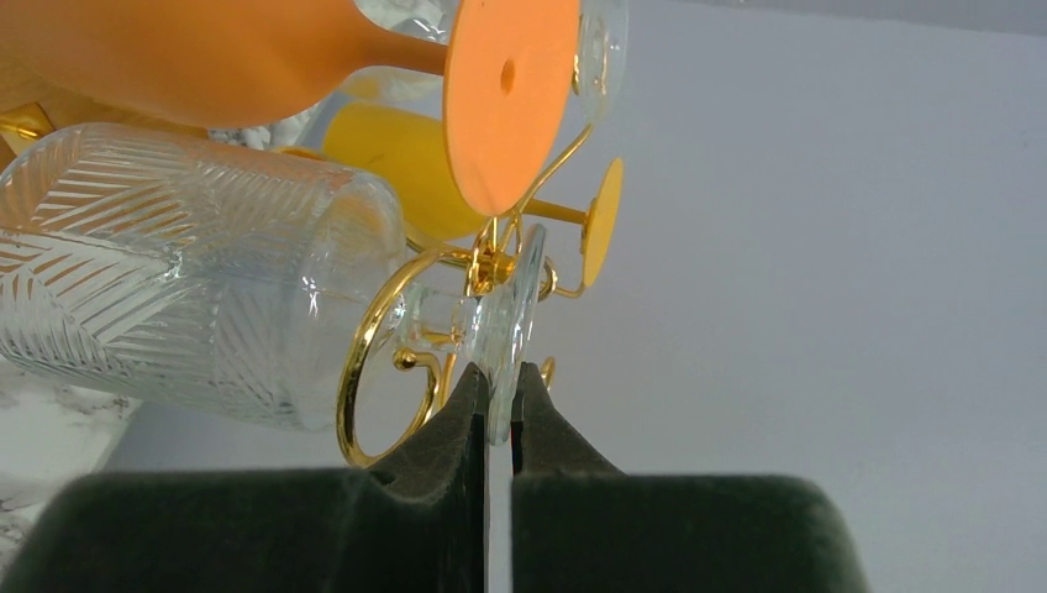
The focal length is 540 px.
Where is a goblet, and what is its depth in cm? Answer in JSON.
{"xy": [201, 256], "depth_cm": 11.3}
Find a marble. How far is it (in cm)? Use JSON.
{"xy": [63, 423], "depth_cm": 39.2}
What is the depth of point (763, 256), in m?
0.45
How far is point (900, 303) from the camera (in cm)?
41.0
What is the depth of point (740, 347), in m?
0.42
